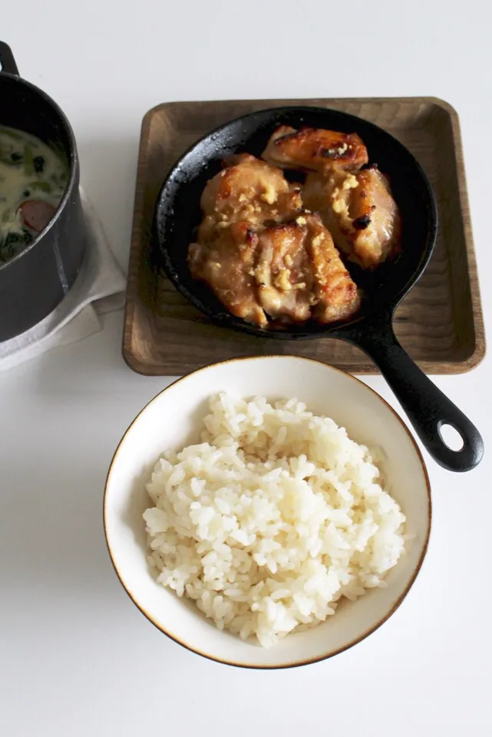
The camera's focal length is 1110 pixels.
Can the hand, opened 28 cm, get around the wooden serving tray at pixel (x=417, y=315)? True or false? True.
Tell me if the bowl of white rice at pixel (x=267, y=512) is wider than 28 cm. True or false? False.
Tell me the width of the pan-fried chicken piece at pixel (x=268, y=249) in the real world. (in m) I'd put it at 0.074 m.
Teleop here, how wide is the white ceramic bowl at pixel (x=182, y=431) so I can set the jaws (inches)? About 6.8 in.
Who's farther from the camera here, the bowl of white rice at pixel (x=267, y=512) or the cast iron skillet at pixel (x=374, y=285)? My answer is the cast iron skillet.
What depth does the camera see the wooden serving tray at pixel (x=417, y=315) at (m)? About 0.687 m from the camera.
